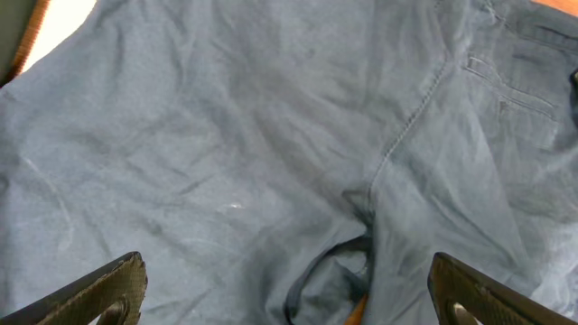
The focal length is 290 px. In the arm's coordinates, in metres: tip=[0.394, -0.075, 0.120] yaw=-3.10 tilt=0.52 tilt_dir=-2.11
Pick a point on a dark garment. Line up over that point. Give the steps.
Dark garment: at (239, 134)
Spot straight below the gripper: (235, 202)
Gap right in the image ~ 0.002 m
Gap up in the image ~ 0.052 m
Image right, in the arm's axes = (cos(yaw), sin(yaw)) = (cos(-3.10), sin(-3.10)) = (-0.999, -0.042)
Image up, in the arm's axes = (-sin(yaw), cos(yaw)) = (0.042, -0.999)
Move = gap right * image right + gap up * image up = 0.002 * (-0.999, -0.042) + 0.052 * (0.042, -0.999) = (0.000, -0.052) m
Target = tip + move = (0.394, -0.075) + (0.000, -0.052) = (0.394, -0.127) m
Length of the move = sqrt(0.000**2 + (-0.052)**2) = 0.052 m
Lined up before moving (within 0.02 m)? 0.052 >= 0.02, so no
